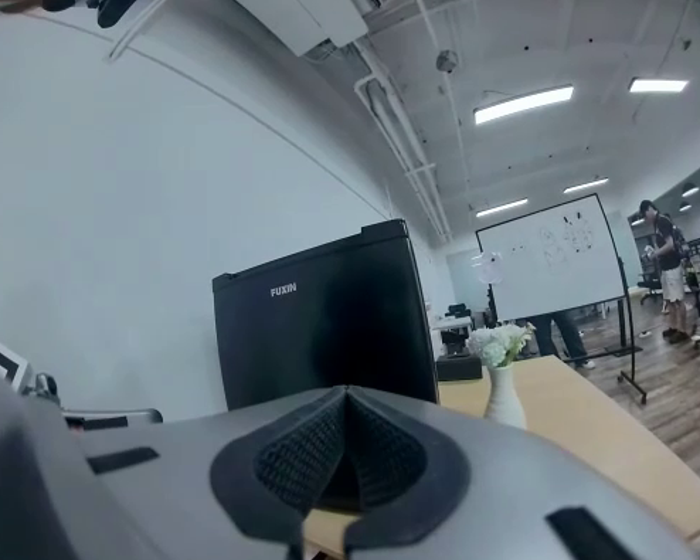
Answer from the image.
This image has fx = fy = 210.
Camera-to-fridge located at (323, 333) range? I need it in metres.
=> 0.3 m
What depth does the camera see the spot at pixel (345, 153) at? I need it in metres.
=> 1.9 m
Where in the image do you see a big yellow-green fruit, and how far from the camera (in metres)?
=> This image doesn't seem to have a big yellow-green fruit in it.
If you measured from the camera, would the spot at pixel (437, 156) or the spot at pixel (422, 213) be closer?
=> the spot at pixel (437, 156)
